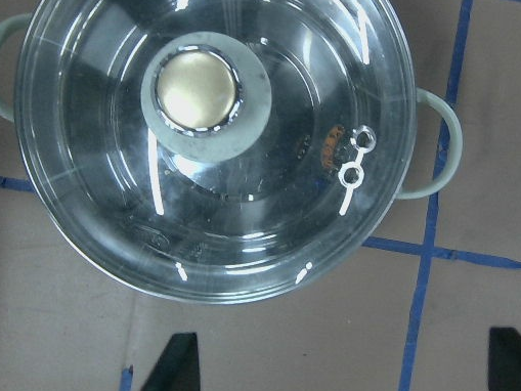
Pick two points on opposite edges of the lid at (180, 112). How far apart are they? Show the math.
Physical span ~ 24.4 cm
Endpoints: (15, 112), (414, 112)
Apparent span = 414 - 15 = 399 px
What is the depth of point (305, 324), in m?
0.421
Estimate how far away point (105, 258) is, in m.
0.286
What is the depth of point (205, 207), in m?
0.373
